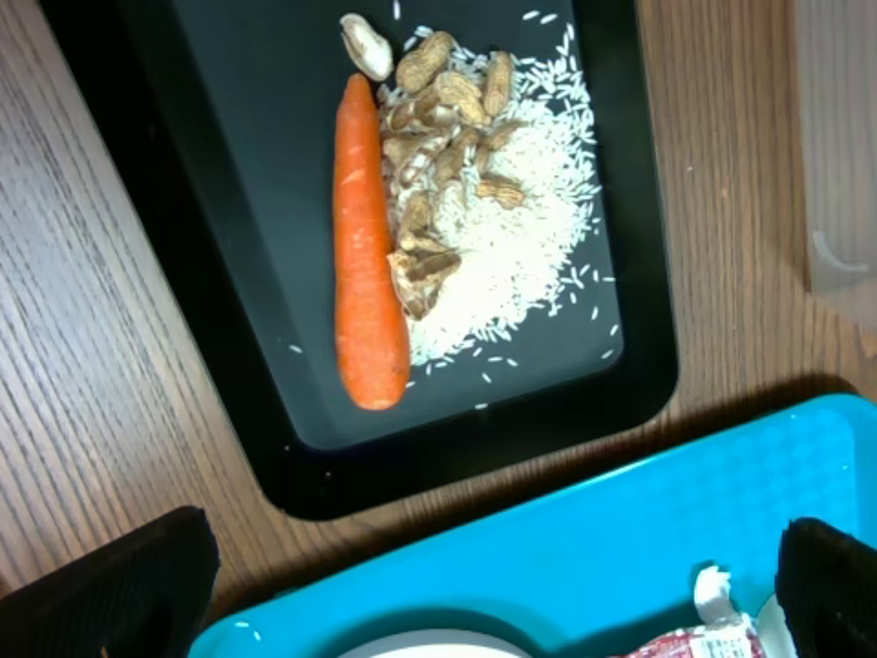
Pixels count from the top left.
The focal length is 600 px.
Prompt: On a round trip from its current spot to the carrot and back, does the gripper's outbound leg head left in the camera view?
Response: yes

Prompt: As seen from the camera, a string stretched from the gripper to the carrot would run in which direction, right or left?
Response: left

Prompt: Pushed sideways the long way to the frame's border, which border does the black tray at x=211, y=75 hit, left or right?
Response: right

